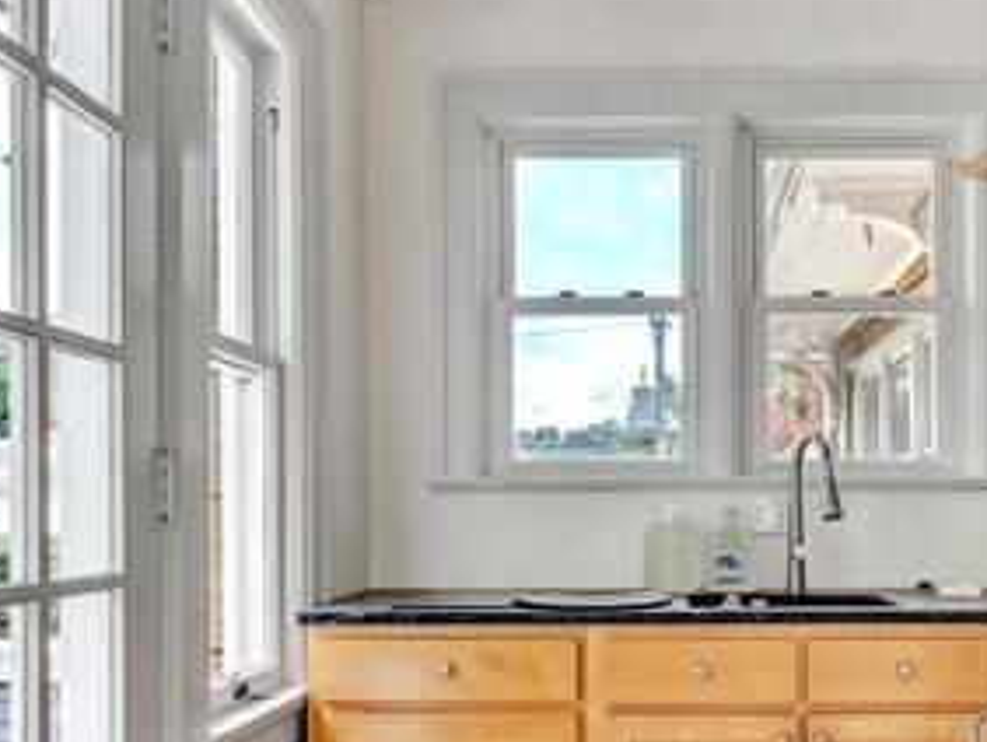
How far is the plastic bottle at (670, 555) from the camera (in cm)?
316.8
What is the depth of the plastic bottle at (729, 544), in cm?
318.0
